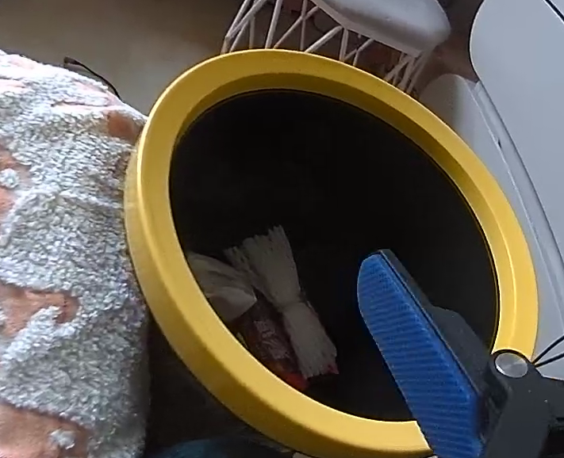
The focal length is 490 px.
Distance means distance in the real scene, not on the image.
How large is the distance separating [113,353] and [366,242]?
0.846 ft

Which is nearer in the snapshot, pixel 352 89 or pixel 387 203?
pixel 352 89

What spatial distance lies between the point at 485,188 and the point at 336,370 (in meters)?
0.197

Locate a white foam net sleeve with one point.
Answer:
[285, 288]

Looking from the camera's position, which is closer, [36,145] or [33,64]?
[36,145]

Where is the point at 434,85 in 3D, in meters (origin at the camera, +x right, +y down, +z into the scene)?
(0.279, -0.235, 0.813)

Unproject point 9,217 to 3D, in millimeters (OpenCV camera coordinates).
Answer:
(-123, -2, 199)

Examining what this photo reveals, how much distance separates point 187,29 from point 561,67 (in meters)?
0.928

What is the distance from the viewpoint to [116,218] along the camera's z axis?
246 mm

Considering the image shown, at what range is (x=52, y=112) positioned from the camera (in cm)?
23.9

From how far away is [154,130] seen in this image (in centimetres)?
23.2

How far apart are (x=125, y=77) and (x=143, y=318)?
2.885 ft

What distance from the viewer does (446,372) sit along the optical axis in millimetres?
84

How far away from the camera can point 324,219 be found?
426 mm

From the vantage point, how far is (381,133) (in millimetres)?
368

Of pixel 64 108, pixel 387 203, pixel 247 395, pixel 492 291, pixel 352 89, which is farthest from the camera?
pixel 387 203

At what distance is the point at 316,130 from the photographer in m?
0.363

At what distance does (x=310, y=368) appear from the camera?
1.347 feet
